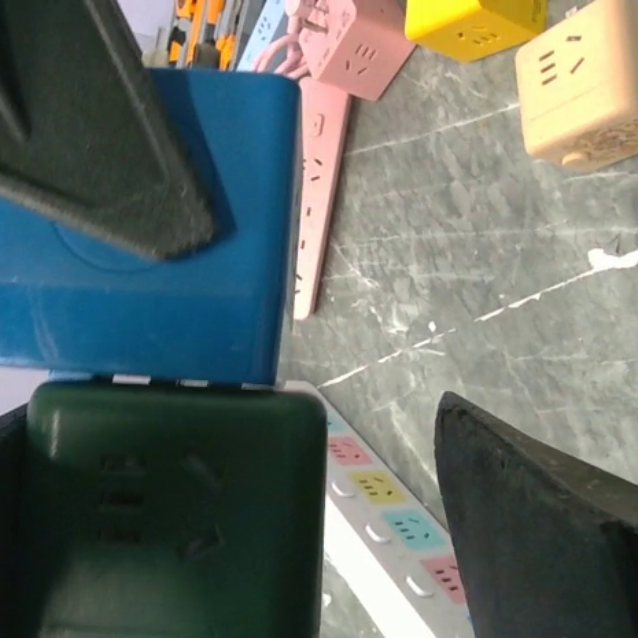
Query: If a cloth were dragged sideways across the view toward the right, which would be the final one it met, the white power strip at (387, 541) or the blue cube at (88, 309)?
Result: The white power strip
Query: If the image were flipped left-to-right, on which side of the blue cube at (88, 309) would the tan cube plug be, right or left?
Result: Left
Query: If a background remover erased everything farther away than the nearer of the tan cube plug and the blue cube at (88, 309), would the tan cube plug survive?
Result: No
Query: Would light from a torch held at the white power strip have to travel left or right across the picture to reach the tan cube plug?
Result: Right
Query: Suppose the image is rotated 180 degrees. Which of the white power strip or the blue cube at (88, 309) would end up nearer the top edge?
Result: The white power strip
